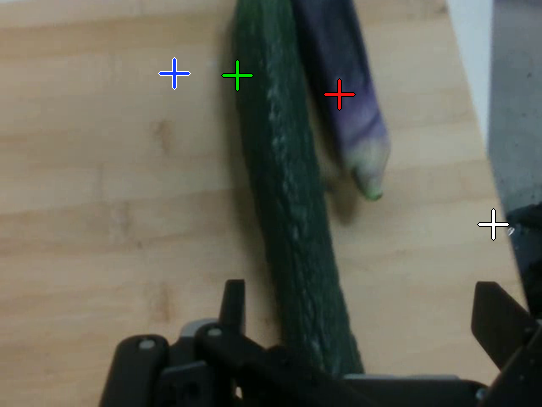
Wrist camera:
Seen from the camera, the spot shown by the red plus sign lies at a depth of 28 centimeters.
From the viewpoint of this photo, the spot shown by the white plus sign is 30 centimeters away.
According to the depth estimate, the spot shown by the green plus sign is 29 centimeters from the camera.
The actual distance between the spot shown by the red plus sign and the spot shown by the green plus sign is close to 6 centimeters.
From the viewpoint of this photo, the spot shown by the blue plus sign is 31 centimeters away.
